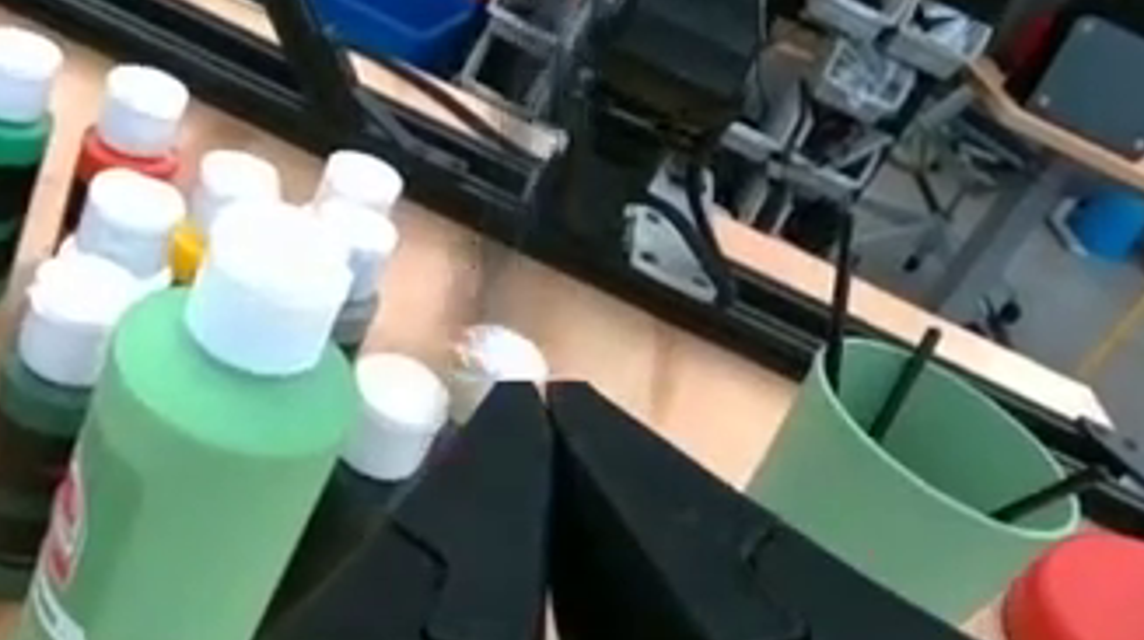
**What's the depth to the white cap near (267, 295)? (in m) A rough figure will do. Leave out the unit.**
0.20

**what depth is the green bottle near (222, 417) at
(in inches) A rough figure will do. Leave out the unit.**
8

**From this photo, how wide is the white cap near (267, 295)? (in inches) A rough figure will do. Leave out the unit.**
1

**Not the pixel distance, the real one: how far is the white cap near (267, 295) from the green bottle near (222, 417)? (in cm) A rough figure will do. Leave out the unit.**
2

